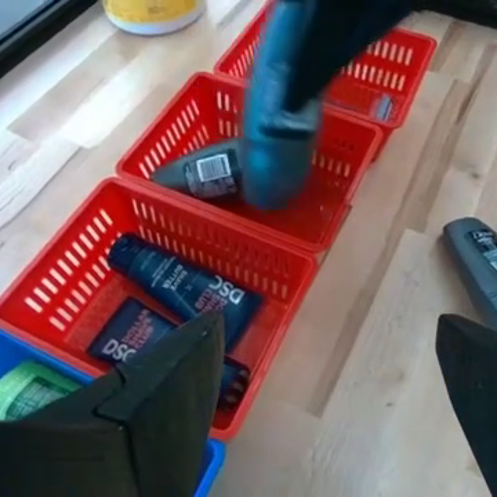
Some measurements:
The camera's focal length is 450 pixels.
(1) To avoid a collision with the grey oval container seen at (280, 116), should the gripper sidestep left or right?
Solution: Right.
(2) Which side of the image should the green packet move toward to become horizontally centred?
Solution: Right.
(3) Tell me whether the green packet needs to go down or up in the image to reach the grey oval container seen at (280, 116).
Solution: Up.
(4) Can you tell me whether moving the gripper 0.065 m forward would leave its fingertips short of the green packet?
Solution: Yes.
